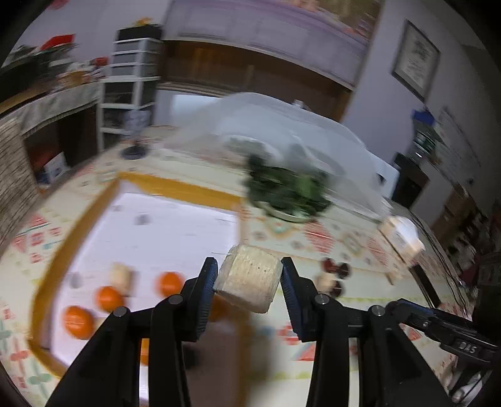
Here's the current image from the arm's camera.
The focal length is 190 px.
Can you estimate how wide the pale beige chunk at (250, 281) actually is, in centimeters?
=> about 3.5 centimeters
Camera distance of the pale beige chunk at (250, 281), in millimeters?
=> about 100 millimeters
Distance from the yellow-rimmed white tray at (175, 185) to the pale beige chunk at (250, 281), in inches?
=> about 10.1 inches
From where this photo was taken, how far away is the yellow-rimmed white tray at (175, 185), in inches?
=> about 12.1 inches
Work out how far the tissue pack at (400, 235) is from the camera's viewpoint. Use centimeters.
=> about 40.5 centimeters
